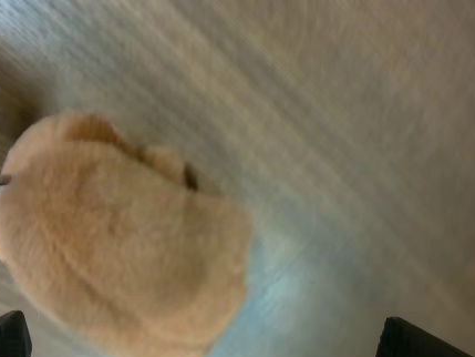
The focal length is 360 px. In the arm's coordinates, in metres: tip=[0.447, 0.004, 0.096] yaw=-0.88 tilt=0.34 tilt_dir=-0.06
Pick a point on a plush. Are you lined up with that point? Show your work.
Plush: at (119, 244)
Where the gripper would land: (191, 289)
Error right in the image ≈ -0.023 m
Error up in the image ≈ 0.018 m
Image right, in the arm's axes = (cos(yaw), sin(yaw)) = (cos(-0.88), sin(-0.88)) = (0.637, -0.771)
Image up, in the arm's axes = (-sin(yaw), cos(yaw)) = (0.771, 0.637)
Move = error right · image right + error up · image up = -0.023 · (0.637, -0.771) + 0.018 · (0.771, 0.637) = (-0.001, 0.029) m
Goal = tip + move = (0.447, 0.004) + (-0.001, 0.029) = (0.446, 0.033) m
Distance to move = √((-0.001)² + 0.029²) = 0.029 m
Lined up (within 0.02 m)? 0.029 ≥ 0.02, so no
